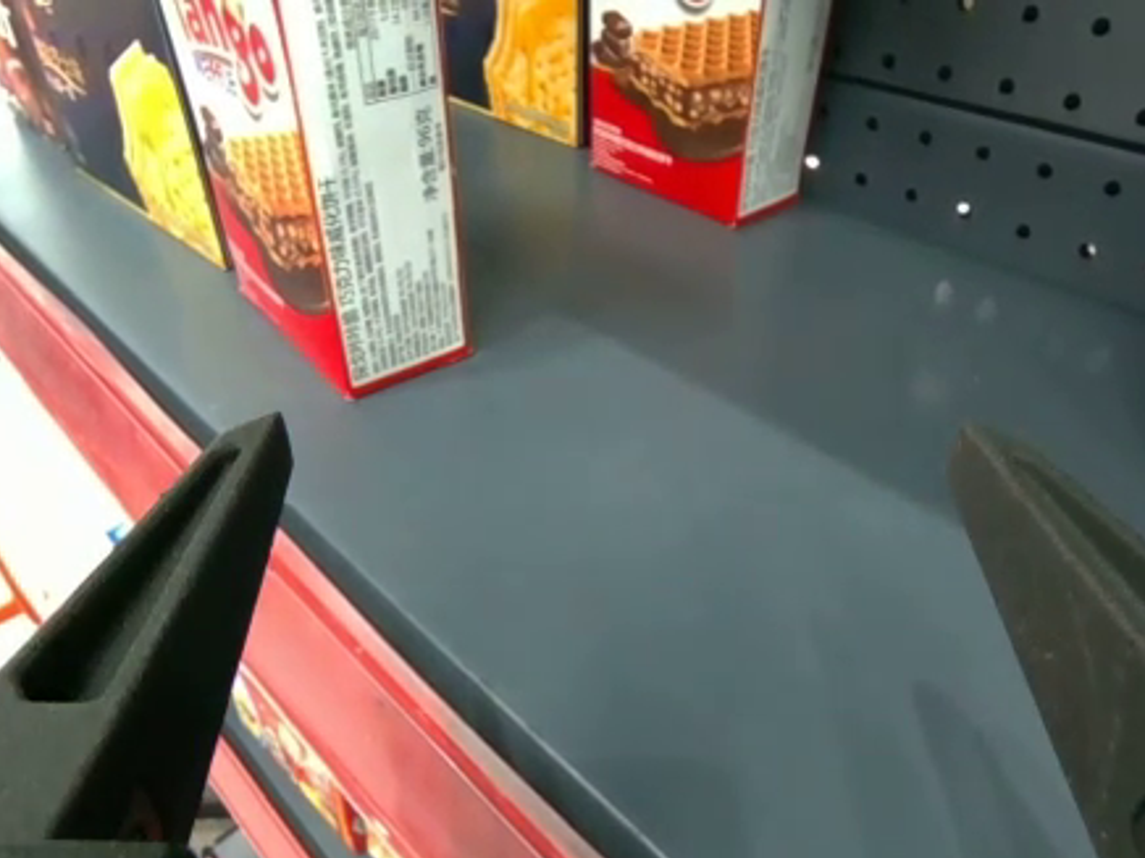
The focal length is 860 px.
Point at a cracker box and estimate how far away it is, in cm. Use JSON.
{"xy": [705, 64], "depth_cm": 38.5}
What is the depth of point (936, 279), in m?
0.364
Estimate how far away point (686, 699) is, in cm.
21.7
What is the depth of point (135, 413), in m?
0.309
